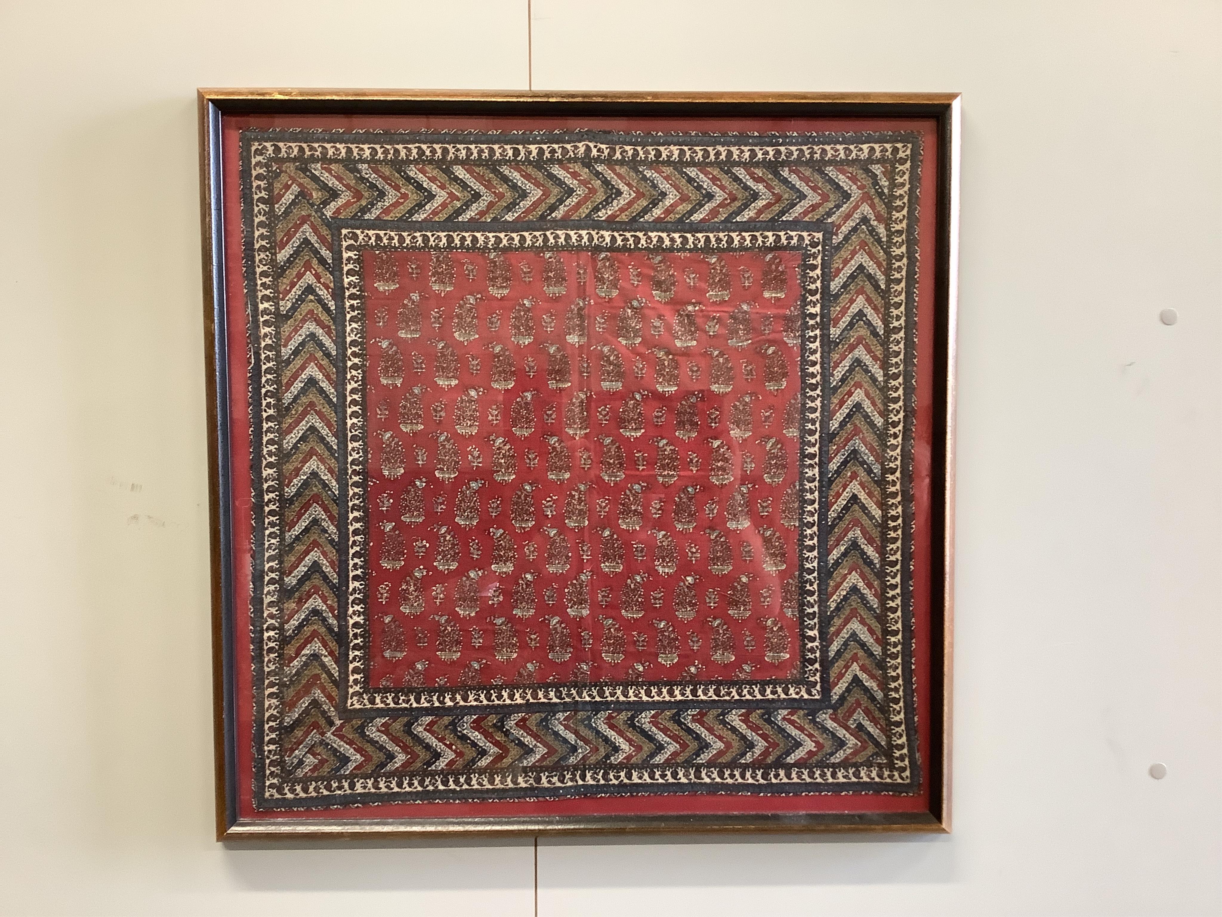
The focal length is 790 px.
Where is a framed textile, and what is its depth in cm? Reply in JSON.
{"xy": [579, 457], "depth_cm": 101.1}
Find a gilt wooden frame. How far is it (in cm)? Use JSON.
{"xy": [578, 108], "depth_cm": 98.8}
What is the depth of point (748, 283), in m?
1.01
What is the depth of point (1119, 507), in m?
1.05
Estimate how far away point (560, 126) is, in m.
1.00
